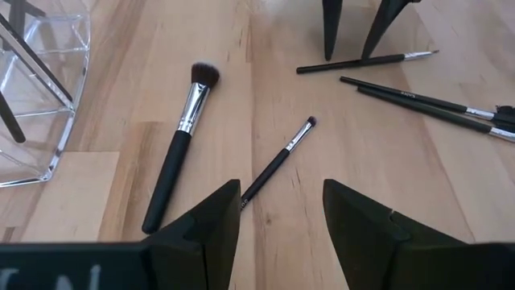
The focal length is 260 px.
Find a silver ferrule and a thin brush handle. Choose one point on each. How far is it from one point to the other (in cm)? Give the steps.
Silver ferrule: at (199, 89), depth ≈ 20.3 cm
Thin brush handle: at (433, 112), depth ≈ 20.7 cm
Difference across the image ≈ 18.7 cm
Depth difference = 20.7 - 20.3 = 0.4 cm
Distance = √(difference across the image² + depth difference²) = √(18.7² + 0.4²) = 18.7 cm
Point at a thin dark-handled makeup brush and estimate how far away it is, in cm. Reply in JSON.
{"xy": [204, 72], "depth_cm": 21.0}
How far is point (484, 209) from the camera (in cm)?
17.1
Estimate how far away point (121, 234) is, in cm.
15.2
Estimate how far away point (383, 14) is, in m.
0.198
